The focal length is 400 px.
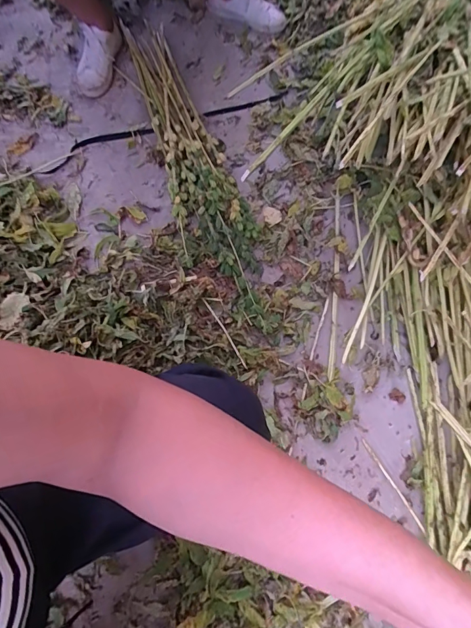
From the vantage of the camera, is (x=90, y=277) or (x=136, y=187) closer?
(x=90, y=277)

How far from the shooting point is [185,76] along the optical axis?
39.98 inches

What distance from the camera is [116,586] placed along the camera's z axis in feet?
2.07

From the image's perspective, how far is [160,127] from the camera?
37.57 inches

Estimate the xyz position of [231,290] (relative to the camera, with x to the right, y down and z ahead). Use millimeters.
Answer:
(-9, -48, 819)

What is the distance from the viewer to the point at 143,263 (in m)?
0.84

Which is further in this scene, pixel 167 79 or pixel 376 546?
pixel 167 79

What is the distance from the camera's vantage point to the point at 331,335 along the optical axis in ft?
2.59

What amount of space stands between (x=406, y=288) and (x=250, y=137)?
519mm

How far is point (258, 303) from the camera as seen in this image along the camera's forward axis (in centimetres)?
79.4

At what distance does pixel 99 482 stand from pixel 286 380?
542 millimetres

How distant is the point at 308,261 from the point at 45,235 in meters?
0.55

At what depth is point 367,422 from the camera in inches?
29.06

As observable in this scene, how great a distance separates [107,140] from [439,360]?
0.89 metres

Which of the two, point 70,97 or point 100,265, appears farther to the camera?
point 70,97

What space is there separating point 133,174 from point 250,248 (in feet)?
1.15

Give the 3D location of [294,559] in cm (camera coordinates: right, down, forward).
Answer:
(3.4, 14.1, 22.6)

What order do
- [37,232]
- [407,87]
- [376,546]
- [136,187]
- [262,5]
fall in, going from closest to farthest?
[376,546], [407,87], [37,232], [136,187], [262,5]

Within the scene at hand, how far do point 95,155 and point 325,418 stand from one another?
0.79 meters

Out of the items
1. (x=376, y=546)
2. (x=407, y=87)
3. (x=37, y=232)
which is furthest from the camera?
(x=37, y=232)

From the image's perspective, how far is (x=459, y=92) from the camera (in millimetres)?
648

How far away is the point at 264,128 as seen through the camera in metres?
0.97

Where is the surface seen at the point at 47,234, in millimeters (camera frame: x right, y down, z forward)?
(-384, -163, 809)
